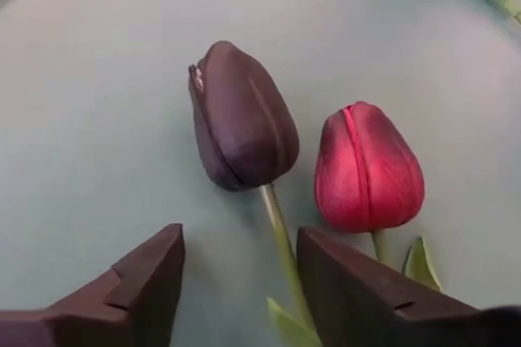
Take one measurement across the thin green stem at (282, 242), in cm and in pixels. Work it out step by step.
True span: about 4.2 cm
Edge pixels: (266, 185), (305, 323)
Apparent span = sqrt((305 - 266)^2 + (323 - 185)^2) = 143 px
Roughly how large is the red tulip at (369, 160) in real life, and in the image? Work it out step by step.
True span: about 3.9 cm
Edge pixels: (369, 104), (369, 230)
Apparent span = 230 - 104 = 126 px
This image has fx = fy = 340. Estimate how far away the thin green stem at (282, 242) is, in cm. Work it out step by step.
Distance from the camera = focal length * true span / apparent span = 340 * 4.2 / 143 = 10.0 cm
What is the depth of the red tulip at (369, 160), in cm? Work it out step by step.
Distance from the camera = focal length * true span / apparent span = 340 * 3.9 / 126 = 10.5 cm
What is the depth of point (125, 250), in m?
0.098
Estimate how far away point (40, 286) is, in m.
0.089
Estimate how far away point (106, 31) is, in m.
0.120
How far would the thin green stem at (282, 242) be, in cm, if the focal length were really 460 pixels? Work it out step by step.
Distance from the camera = focal length * true span / apparent span = 460 * 4.2 / 143 = 13.5 cm
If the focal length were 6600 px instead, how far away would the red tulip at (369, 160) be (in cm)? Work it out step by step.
Distance from the camera = focal length * true span / apparent span = 6600 * 3.9 / 126 = 204.3 cm
